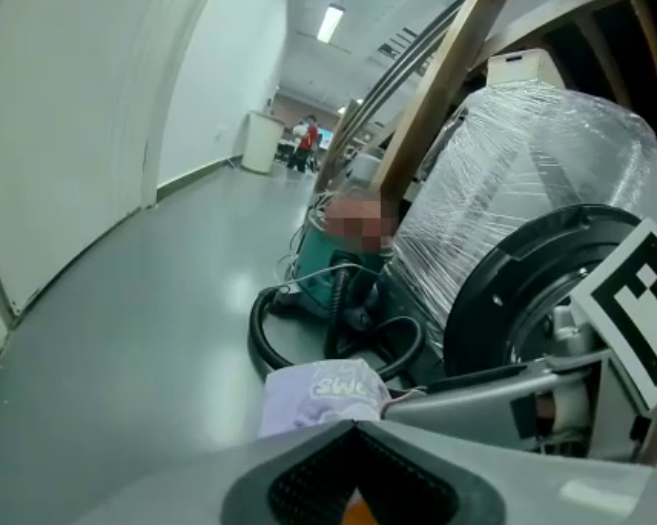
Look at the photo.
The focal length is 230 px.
What's the distance from my viewpoint to point [392, 195]? 121 centimeters
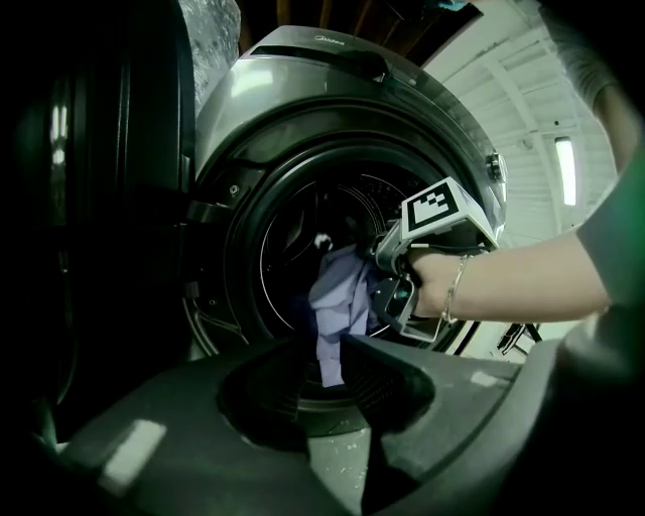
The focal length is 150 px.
What's the distance from my viewpoint to the drum at pixel [288, 242]? 58 centimeters
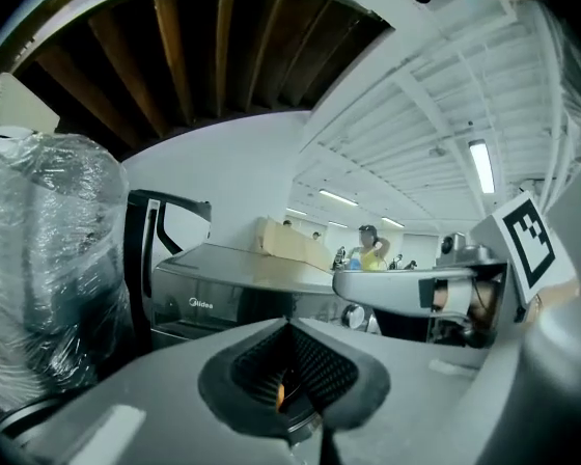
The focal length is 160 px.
What's the distance from my viewpoint to the machine at pixel [231, 297]? 27 centimeters
